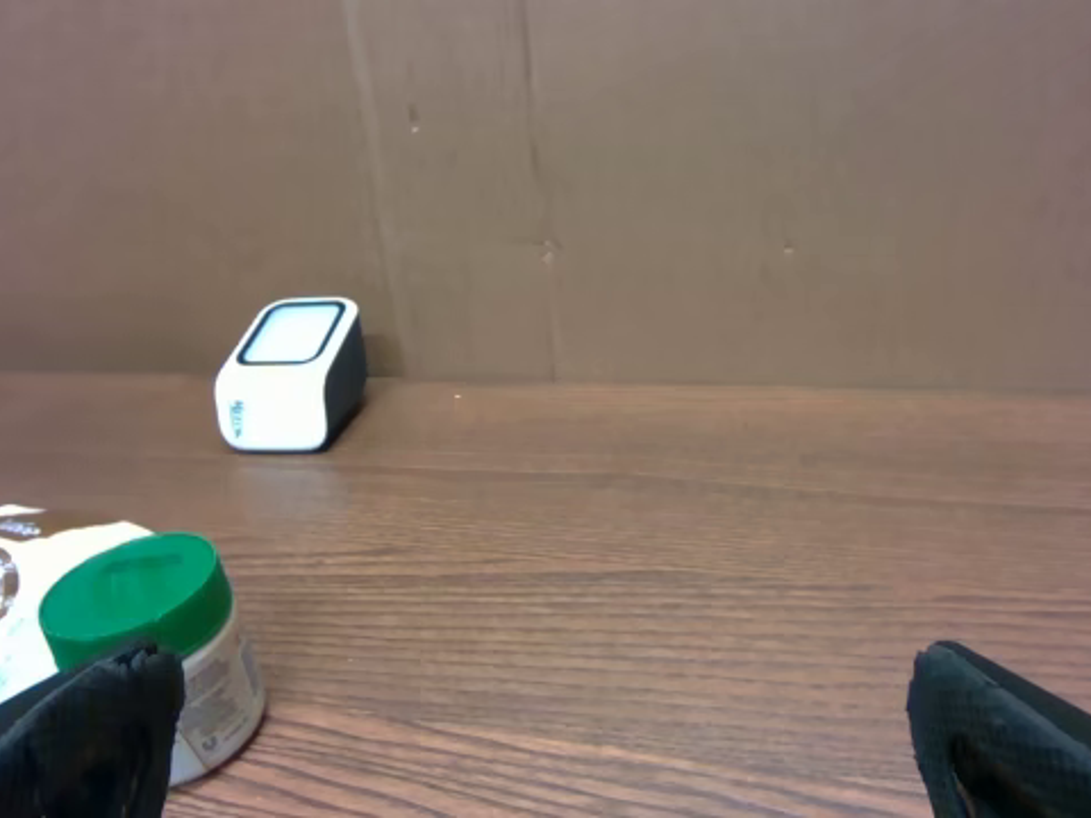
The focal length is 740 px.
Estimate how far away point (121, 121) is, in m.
0.667
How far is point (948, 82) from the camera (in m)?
0.493
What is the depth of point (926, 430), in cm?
52.6
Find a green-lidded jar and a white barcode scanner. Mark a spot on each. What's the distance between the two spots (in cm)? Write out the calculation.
Green-lidded jar: at (148, 591), depth ~ 28.6 cm
White barcode scanner: at (289, 378), depth ~ 54.9 cm
Gap in the image plane ~ 10.2 cm
Depth gap = 54.9 - 28.6 = 26.3 cm
Straight-line distance = sqrt(gap in the image plane**2 + depth gap**2) = sqrt(10.2**2 + 26.3**2) = 28.2 cm
